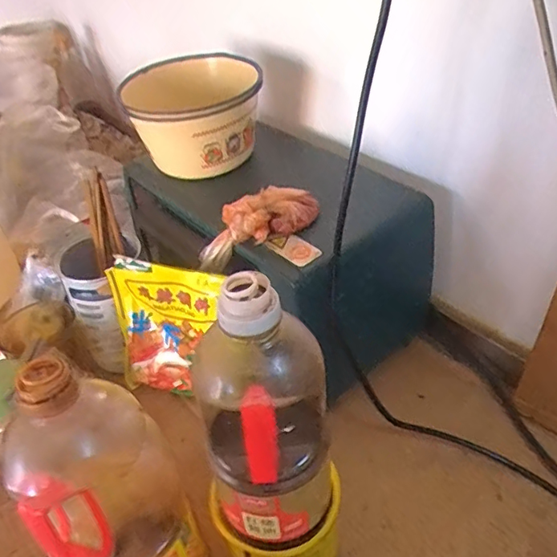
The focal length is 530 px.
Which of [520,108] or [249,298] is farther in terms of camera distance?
[520,108]

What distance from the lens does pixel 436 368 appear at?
25.37 inches

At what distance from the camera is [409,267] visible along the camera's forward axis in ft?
1.907

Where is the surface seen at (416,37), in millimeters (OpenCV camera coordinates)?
(131, -229, 505)

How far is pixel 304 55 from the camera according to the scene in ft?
2.132

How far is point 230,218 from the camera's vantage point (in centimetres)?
51.0

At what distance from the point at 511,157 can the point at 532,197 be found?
0.149 feet

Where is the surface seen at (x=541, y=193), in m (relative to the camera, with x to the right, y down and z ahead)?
(0.258, -0.083, 0.522)

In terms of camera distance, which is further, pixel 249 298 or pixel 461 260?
pixel 461 260

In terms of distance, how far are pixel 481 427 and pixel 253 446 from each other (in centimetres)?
38.6

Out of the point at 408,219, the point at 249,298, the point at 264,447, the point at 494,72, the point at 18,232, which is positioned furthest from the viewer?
the point at 18,232

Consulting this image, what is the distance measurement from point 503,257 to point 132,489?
44.8 centimetres

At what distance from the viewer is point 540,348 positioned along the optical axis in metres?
0.544

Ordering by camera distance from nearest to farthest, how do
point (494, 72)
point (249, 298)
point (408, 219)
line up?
1. point (249, 298)
2. point (494, 72)
3. point (408, 219)

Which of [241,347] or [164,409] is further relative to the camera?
[164,409]

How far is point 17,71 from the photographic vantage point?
837mm

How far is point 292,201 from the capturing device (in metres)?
0.520

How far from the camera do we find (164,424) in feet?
2.123

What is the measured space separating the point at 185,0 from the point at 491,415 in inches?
33.74

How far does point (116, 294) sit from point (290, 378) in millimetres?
349

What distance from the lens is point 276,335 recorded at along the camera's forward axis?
11.53 inches

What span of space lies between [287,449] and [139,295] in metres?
0.310

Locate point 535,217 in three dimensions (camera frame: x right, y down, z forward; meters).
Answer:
(0.260, -0.061, 0.539)
